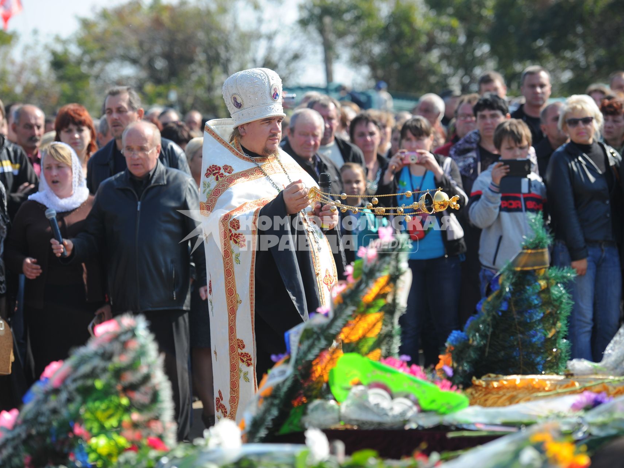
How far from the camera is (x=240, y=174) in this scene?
8595 mm

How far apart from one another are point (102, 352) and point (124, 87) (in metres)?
10.1

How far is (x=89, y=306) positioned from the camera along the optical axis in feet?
36.7

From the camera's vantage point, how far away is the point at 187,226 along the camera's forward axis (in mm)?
10853

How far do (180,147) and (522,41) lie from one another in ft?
123

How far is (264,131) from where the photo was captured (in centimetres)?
873

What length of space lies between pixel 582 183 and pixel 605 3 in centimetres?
3554

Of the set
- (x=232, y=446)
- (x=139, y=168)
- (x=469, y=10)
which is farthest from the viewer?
(x=469, y=10)

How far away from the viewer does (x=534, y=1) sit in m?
53.8

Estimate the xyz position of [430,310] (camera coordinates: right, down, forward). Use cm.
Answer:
(95, 62, 1253)

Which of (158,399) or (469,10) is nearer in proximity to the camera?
(158,399)

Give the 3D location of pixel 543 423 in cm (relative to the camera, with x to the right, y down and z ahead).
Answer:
(63, 52, 425)

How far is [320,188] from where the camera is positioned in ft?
28.7

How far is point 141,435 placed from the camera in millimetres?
4048

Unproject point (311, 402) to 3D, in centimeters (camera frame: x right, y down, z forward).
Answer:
(0, 52, 486)

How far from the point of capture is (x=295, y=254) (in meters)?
8.26

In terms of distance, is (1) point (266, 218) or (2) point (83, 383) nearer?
(2) point (83, 383)

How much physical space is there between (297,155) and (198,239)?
65.9 inches

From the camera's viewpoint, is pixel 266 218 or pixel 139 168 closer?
pixel 266 218

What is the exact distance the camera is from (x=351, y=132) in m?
15.4

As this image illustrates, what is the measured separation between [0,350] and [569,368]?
16.3 ft

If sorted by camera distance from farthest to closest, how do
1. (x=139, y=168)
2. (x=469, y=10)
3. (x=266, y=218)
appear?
1. (x=469, y=10)
2. (x=139, y=168)
3. (x=266, y=218)

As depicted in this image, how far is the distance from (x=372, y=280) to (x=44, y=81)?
6833 cm
